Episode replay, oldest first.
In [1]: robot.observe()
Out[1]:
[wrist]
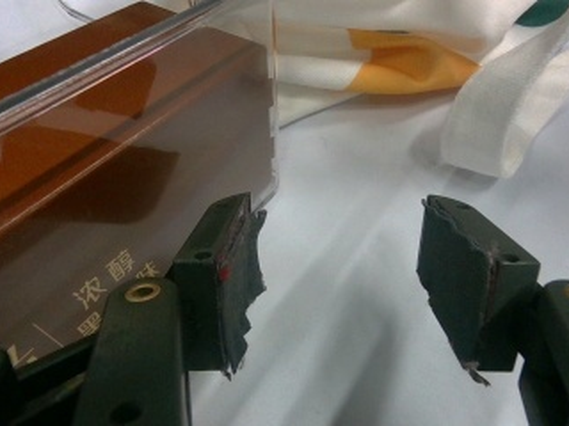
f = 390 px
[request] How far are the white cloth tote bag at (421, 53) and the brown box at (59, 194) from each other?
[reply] 14.9 cm
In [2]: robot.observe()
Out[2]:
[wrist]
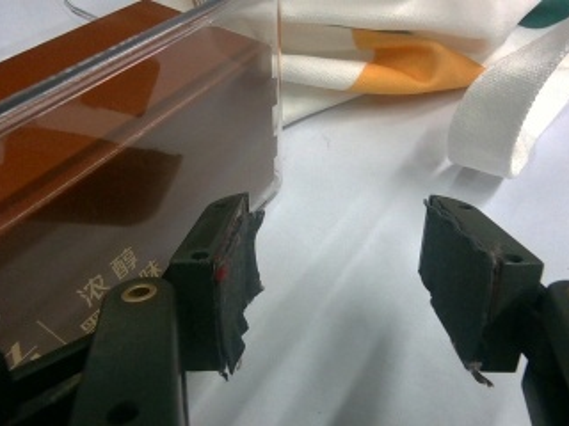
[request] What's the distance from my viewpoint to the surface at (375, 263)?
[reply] 13.4 cm
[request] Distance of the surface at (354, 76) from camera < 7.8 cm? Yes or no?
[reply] no
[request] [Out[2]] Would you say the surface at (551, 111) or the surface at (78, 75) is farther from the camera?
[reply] the surface at (551, 111)
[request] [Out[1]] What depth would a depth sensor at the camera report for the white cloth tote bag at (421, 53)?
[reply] 16.3 cm
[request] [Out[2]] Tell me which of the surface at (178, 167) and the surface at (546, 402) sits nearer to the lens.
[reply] the surface at (546, 402)
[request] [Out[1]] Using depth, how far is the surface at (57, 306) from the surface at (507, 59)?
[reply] 14.2 cm
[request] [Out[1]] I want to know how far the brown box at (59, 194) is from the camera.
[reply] 7.5 cm
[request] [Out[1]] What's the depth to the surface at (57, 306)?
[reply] 8.0 cm
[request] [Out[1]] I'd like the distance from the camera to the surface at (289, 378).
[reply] 11.0 cm
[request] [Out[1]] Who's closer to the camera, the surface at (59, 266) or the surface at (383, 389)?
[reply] the surface at (59, 266)
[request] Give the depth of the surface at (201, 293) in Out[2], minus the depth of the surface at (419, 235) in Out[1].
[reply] -7.5 cm
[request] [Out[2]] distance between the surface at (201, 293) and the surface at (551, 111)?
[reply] 19.3 cm
